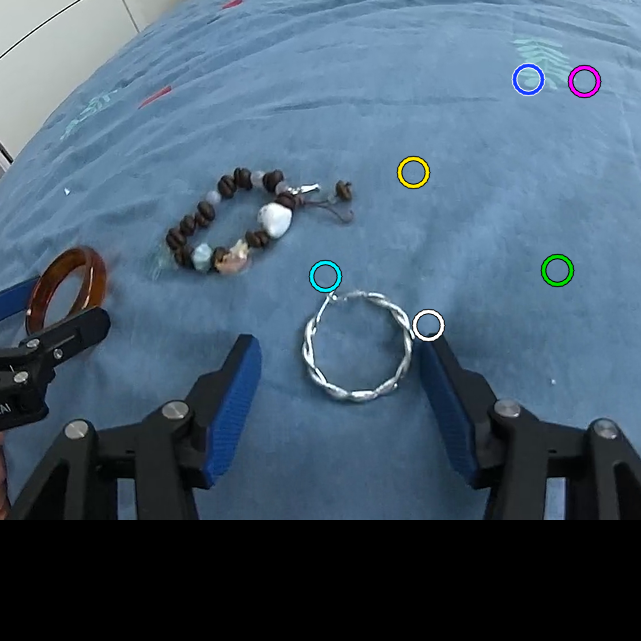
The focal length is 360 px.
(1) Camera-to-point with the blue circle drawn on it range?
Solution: 180mm.
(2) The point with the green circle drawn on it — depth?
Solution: 109mm.
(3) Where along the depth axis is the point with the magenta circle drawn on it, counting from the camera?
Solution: 170mm.
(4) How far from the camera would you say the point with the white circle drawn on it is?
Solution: 113mm.
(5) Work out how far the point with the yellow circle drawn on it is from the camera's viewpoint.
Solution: 153mm.
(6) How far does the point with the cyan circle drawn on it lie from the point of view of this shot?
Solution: 134mm.
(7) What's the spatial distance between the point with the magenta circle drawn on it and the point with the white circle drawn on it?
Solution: 213mm.
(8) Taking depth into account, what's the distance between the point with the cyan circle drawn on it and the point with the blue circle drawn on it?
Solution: 188mm.
